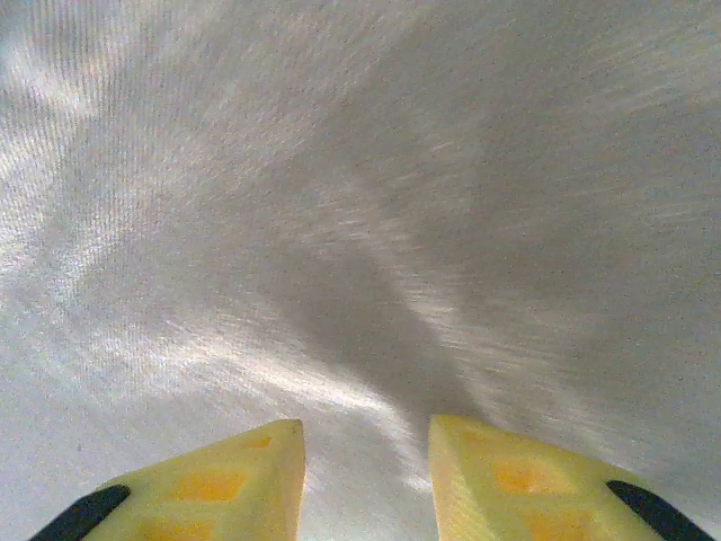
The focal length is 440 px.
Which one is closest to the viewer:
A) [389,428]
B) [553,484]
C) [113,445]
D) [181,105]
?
[553,484]

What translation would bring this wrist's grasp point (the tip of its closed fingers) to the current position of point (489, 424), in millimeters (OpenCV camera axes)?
(29, 1, 10)

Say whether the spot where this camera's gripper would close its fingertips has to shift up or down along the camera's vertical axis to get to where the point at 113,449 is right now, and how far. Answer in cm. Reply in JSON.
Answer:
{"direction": "down", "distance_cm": 3.3}

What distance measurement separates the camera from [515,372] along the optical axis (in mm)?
95

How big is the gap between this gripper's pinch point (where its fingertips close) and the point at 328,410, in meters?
0.028

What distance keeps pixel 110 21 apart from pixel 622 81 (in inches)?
3.84

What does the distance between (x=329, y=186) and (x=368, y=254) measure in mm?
16

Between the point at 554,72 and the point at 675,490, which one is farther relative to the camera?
the point at 675,490

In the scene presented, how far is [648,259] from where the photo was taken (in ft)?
0.250

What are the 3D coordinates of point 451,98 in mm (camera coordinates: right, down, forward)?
(15, -30, 76)

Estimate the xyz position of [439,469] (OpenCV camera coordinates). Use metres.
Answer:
(0.015, 0.039, 0.086)

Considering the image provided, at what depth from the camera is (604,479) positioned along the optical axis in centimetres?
6.4

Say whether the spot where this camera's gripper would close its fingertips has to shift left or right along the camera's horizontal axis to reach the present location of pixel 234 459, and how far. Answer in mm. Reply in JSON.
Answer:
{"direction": "left", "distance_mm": 22}

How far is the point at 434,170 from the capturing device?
82mm

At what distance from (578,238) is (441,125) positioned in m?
0.032

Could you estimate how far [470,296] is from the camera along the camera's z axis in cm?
9.1

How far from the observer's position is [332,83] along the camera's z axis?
0.081m

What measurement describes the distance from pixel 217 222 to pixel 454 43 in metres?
0.064

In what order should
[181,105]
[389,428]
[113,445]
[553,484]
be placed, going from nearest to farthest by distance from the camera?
[553,484] < [181,105] < [389,428] < [113,445]

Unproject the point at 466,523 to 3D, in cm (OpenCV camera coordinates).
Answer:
(1.6, 3.8, 6.6)

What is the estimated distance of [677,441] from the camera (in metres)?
0.089

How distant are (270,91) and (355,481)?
0.107 meters

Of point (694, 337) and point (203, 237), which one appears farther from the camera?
point (203, 237)

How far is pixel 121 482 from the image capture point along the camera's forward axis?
0.215ft

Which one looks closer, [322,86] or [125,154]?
[322,86]

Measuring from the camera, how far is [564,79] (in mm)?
69

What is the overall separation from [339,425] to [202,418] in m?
0.049
